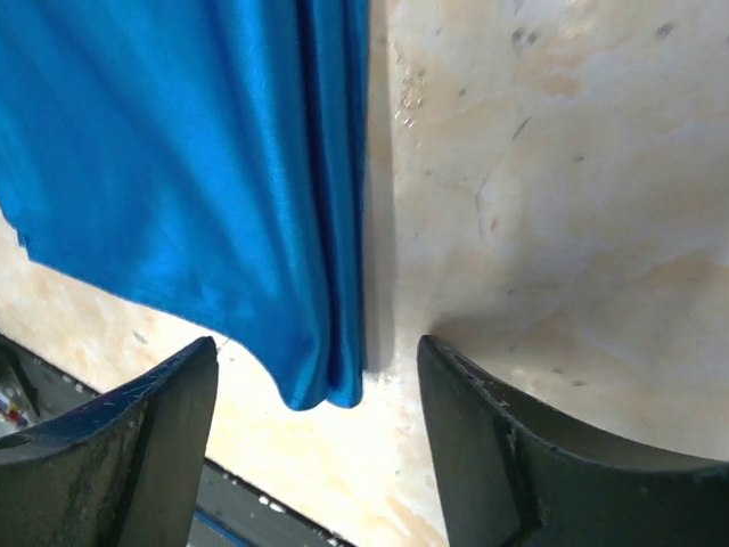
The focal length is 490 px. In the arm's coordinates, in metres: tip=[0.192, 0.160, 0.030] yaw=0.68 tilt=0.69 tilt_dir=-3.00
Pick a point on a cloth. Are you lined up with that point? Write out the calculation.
Cloth: pixel (162, 116)
Where the gripper would land, going straight down: (318, 344)
Gap right in the picture ≈ -0.067 m
Gap up in the picture ≈ 0.057 m
Picture right, in the arm's axes = (cos(yaw), sin(yaw)) = (cos(0.68), sin(0.68)) = (0.778, 0.629)
Picture up, in the arm's axes = (-sin(yaw), cos(yaw)) = (-0.629, 0.778)
Move = gap right · picture right + gap up · picture up = -0.067 · (0.778, 0.629) + 0.057 · (-0.629, 0.778) = (-0.088, 0.002) m
New position = tip + move = (0.192, 0.160) + (-0.088, 0.002) = (0.104, 0.162) m
Distance to move = √((-0.088)² + 0.002²) = 0.088 m
Lined up (within 0.02 m)? 0.088 ≥ 0.02, so no
